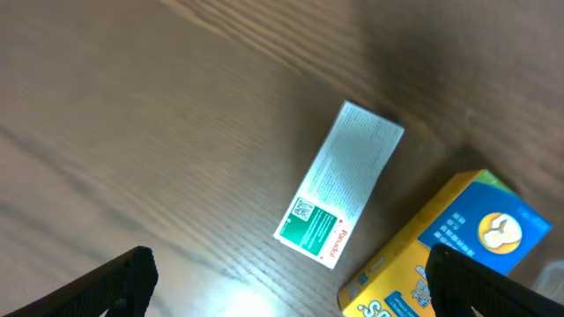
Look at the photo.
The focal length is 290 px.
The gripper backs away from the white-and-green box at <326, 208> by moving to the left.
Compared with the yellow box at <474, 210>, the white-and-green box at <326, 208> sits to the left in the photo.
